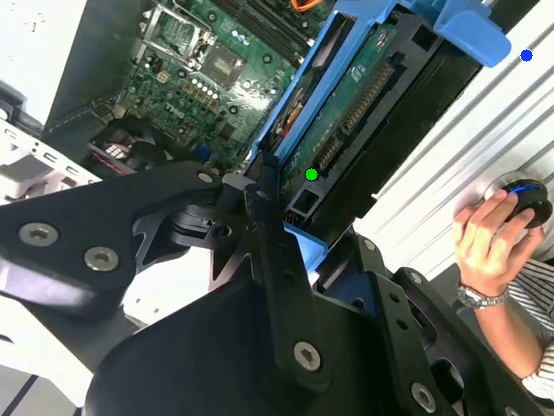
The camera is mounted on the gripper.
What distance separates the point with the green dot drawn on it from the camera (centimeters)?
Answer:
The distance between the lens and the point with the green dot drawn on it is 12.1cm.
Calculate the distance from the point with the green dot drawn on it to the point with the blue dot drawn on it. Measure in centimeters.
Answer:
The Euclidean distance from the point with the green dot drawn on it to the point with the blue dot drawn on it measures 41.3cm.
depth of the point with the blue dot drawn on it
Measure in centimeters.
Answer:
The camera is separated from the point with the blue dot drawn on it by 38.7cm.
